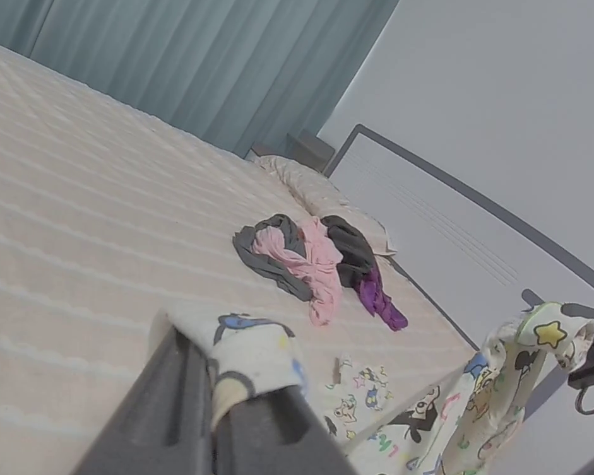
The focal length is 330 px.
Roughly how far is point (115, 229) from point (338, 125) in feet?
5.545

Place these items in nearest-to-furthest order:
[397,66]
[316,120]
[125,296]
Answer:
[125,296], [397,66], [316,120]

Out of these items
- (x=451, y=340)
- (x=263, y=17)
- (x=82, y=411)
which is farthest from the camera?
(x=263, y=17)

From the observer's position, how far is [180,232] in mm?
669

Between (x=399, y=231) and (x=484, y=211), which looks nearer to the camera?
(x=484, y=211)

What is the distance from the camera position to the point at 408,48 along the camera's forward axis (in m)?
1.662

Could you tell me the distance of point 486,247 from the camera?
1.201 meters

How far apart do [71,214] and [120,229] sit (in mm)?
92

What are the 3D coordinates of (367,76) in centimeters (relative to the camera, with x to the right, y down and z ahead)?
(47.2, -95.2, 186.8)

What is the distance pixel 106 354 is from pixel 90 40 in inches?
58.01

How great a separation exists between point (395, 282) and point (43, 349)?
1.202 metres

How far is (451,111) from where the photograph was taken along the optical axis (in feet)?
4.655

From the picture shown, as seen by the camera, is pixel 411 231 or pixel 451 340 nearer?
pixel 451 340

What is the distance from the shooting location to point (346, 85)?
6.400 ft

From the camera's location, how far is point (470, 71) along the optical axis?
136.5 centimetres

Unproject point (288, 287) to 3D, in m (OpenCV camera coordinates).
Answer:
(-0.017, 0.113, 0.756)

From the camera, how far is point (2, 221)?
34.7 centimetres

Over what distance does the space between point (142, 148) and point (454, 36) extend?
1.606 m

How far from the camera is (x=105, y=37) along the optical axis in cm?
113.5

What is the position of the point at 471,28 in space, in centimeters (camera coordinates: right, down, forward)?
(93.5, -95.4, 137.1)

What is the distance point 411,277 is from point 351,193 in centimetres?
54.8

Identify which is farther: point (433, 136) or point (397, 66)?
point (397, 66)

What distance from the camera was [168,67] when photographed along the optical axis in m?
1.364
